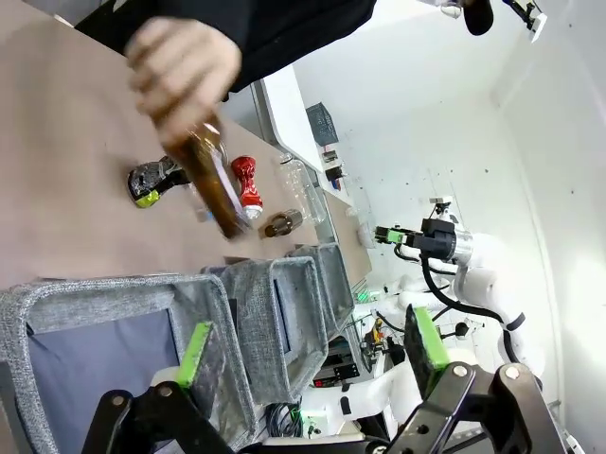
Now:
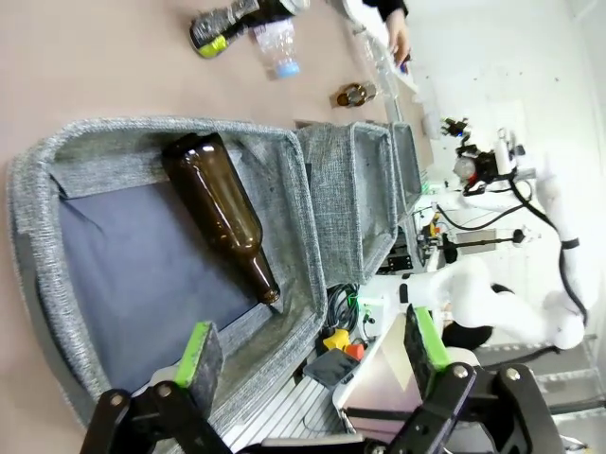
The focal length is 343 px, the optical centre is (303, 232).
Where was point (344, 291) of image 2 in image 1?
[286, 407]
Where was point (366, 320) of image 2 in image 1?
[312, 431]
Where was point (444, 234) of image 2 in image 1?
[389, 337]
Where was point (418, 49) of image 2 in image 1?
[351, 162]
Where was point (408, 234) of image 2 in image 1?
[351, 343]
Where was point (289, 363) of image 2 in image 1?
out of view
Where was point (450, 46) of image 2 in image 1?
[381, 155]
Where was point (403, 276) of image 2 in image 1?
[343, 388]
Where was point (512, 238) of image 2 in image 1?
[455, 332]
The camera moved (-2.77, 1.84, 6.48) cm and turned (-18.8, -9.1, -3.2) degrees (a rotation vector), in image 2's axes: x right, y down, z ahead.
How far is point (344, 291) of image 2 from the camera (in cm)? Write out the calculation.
Match in image 1: (286, 407)
Lens distortion: too large to triangulate
Depth by eye ≈ 92.2 cm
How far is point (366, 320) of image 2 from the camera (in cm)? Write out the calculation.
Match in image 1: (312, 431)
Lens distortion: too large to triangulate
Depth by eye ≈ 98.1 cm
